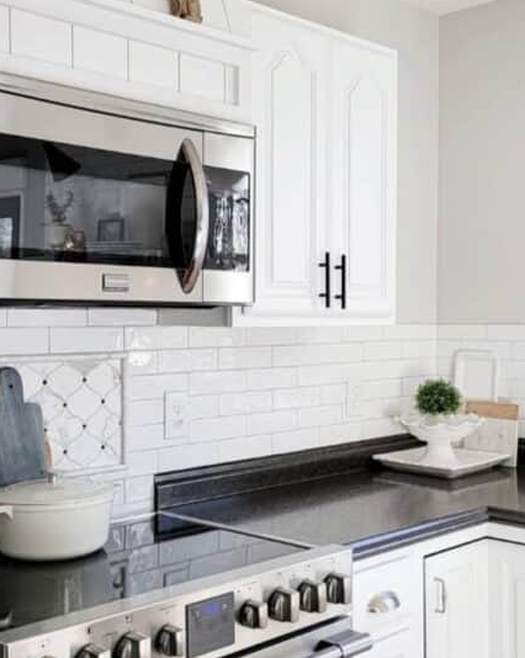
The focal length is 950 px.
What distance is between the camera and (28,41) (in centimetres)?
190

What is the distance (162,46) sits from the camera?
6.96 ft

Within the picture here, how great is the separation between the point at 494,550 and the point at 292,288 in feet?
2.99

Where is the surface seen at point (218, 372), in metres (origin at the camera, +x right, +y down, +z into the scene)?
(-0.13, 0.13, 2.81)

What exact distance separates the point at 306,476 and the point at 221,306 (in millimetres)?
938

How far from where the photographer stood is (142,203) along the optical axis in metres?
2.07

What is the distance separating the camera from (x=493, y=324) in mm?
3418

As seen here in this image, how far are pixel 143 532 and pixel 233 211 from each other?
83 centimetres

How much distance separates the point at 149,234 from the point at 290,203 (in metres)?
0.60

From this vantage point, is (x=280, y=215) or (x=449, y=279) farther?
(x=449, y=279)

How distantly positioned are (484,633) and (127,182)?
157cm

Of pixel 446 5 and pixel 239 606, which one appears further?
pixel 446 5

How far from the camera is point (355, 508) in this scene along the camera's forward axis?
8.59 feet

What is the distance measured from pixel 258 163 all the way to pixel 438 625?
1.30 metres

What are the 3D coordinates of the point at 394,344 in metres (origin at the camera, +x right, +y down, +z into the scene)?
(0.48, 0.06, 3.43)

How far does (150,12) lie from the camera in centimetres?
209

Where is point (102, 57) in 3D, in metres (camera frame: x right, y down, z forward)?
(-0.33, -0.57, 2.02)

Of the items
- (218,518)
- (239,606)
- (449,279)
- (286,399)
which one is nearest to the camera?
(239,606)

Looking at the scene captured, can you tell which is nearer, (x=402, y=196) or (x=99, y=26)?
(x=99, y=26)

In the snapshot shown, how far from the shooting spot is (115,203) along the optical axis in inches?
79.6

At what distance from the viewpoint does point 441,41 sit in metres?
3.59

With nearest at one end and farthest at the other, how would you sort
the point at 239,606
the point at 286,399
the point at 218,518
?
the point at 239,606, the point at 218,518, the point at 286,399

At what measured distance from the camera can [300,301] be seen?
2.60m
